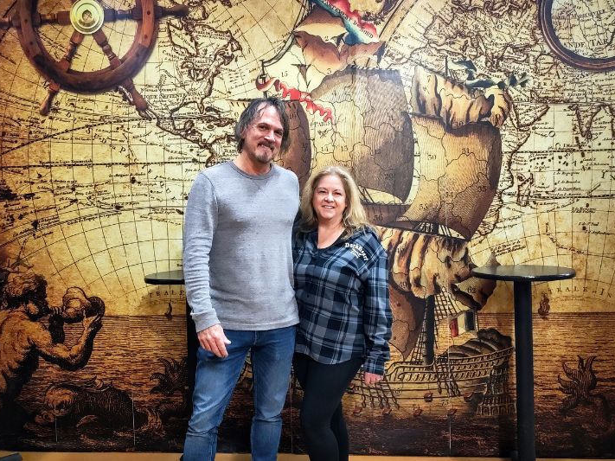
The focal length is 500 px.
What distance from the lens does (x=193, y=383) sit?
2.33 meters

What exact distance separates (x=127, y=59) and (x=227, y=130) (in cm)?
62

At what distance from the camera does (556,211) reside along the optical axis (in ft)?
8.26

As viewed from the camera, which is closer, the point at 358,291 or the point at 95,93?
the point at 358,291

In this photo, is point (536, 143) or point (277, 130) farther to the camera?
point (536, 143)

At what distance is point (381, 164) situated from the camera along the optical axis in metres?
2.51

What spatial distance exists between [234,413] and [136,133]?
59.8 inches

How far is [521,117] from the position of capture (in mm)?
2502

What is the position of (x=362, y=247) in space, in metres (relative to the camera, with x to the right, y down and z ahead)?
(0.21, 0.07, 1.90)

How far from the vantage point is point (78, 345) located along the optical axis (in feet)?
8.49

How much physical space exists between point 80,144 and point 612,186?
2.67m

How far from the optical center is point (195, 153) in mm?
2551

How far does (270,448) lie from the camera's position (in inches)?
74.5

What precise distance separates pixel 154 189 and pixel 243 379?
1069mm

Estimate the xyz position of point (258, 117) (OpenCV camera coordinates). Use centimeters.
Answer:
(-18, -40, 179)

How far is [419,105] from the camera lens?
8.20ft

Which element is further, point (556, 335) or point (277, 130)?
point (556, 335)

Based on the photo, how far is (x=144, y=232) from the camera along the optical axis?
2569 mm

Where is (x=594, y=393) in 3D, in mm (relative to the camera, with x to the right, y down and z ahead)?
(1427, 808, 2536)

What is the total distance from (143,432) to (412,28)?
2.46 metres

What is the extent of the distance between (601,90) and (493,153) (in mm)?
604
